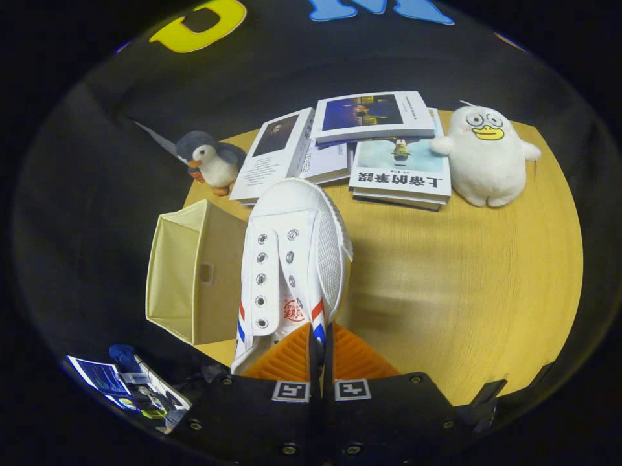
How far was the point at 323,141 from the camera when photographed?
1.291 feet

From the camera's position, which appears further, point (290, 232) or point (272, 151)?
point (272, 151)

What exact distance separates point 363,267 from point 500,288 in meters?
0.27

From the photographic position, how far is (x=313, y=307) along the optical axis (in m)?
0.12

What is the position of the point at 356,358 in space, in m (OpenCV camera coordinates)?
(0.022, 0.073, 0.088)

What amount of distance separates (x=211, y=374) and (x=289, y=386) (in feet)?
3.97

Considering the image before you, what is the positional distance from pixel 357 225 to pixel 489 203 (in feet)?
0.87

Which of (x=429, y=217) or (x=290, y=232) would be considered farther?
(x=429, y=217)

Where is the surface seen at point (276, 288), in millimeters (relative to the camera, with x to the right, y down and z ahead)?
(-23, 42, 135)

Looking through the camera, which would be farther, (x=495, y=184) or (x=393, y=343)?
(x=393, y=343)

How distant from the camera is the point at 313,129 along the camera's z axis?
391 millimetres

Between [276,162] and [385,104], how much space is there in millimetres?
273

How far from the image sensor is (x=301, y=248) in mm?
137

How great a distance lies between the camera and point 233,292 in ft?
1.22

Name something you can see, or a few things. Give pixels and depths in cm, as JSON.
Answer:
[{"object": "cream fabric storage box", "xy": [195, 272], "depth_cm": 29.3}, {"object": "white duck plush", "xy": [487, 155], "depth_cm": 20.8}, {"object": "white canvas shoe", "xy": [295, 259], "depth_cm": 13.6}, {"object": "penguin plush", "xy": [210, 161], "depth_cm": 46.6}, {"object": "wooden table", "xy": [471, 279], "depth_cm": 27.9}]

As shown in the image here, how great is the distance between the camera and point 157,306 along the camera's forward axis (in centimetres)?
35.9

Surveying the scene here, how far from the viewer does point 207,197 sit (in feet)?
2.10

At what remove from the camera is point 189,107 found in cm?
60.7
